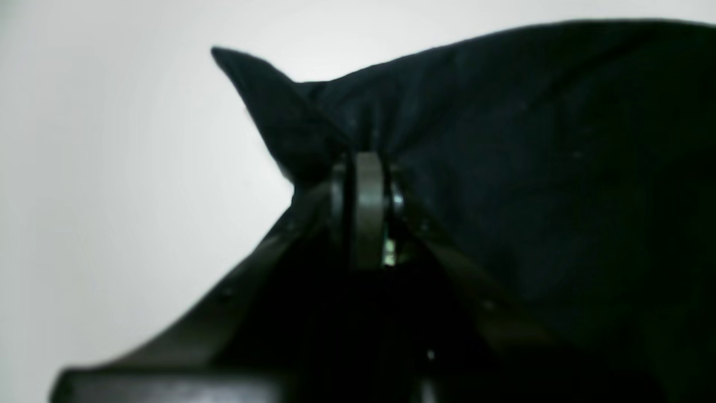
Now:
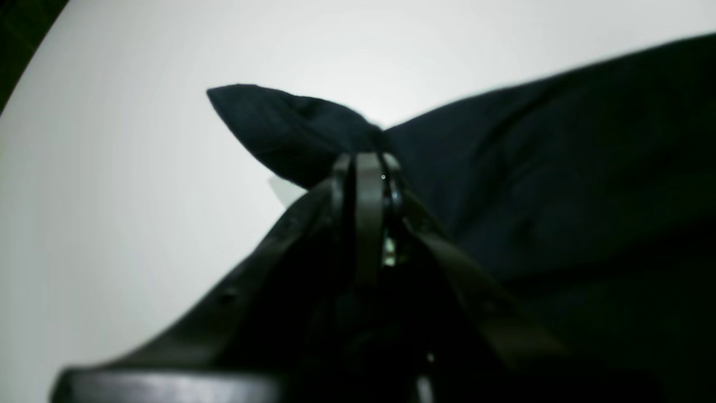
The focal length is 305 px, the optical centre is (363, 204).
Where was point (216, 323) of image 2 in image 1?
on the gripper
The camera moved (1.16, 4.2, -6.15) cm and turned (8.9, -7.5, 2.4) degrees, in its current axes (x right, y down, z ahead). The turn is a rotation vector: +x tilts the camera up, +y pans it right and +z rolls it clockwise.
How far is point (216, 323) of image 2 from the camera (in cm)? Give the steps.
Same point in image 1: it moves with the camera, so can't triangulate
Depth by eye ≈ 5.4 cm
